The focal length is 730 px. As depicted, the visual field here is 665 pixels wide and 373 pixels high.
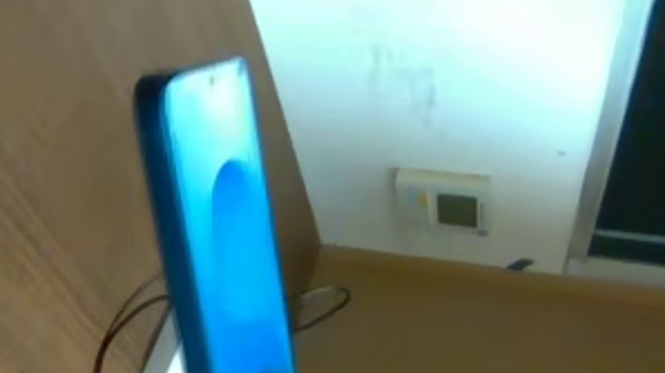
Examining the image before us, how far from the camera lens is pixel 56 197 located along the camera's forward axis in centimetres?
49.6

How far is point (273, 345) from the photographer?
227mm

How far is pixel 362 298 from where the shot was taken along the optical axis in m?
1.155

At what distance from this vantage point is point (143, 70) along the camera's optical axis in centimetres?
59.7

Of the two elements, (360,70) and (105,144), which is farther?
(360,70)

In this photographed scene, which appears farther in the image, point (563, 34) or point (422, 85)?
point (422, 85)

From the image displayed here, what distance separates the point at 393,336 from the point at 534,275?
0.225 meters

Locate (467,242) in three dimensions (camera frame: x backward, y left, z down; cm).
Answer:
(-110.6, -18.9, 8.2)

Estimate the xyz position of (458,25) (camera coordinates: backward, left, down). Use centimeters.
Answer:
(-77.4, -12.2, -16.2)

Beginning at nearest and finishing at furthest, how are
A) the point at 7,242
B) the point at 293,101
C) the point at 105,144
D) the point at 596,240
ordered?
the point at 7,242 < the point at 105,144 < the point at 293,101 < the point at 596,240

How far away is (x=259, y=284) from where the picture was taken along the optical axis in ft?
0.709

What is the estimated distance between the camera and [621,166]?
0.951 meters

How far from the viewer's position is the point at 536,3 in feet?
2.405

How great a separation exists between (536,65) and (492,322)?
0.439 m

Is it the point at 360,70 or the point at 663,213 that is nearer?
the point at 360,70

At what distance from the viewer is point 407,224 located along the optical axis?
109.9 centimetres

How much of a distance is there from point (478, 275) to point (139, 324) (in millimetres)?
642

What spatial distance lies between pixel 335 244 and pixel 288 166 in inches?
9.55

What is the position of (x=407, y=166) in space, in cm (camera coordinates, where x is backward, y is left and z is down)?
(-98.8, -9.2, -2.6)

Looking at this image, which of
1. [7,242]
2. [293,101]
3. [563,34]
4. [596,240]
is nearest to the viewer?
[7,242]

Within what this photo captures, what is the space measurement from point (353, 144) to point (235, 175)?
0.777 meters

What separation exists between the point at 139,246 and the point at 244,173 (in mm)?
441

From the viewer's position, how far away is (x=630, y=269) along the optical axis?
111.3 centimetres
